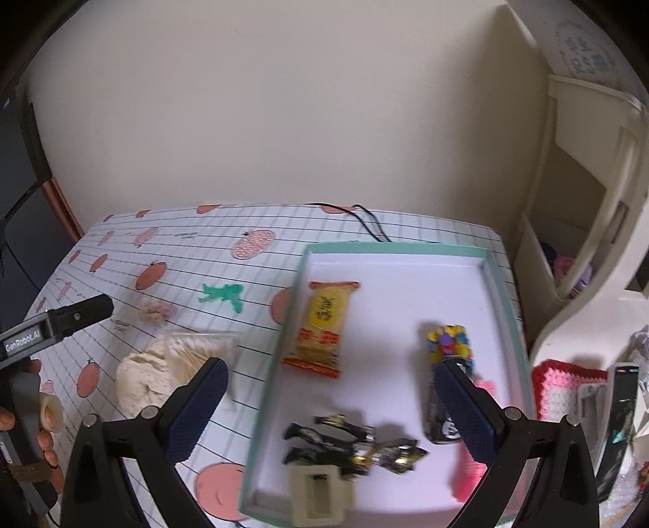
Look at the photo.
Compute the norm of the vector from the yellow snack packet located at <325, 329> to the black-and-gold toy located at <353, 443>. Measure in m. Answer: 0.10 m.
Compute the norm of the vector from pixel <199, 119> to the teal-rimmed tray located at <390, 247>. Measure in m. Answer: 0.49 m.
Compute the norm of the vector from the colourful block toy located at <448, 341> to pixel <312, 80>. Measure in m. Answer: 0.43 m.
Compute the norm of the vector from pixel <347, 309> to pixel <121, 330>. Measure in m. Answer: 0.34 m.
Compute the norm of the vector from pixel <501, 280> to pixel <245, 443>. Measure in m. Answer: 0.31 m.
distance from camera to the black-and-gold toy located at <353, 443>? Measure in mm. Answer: 155 mm.
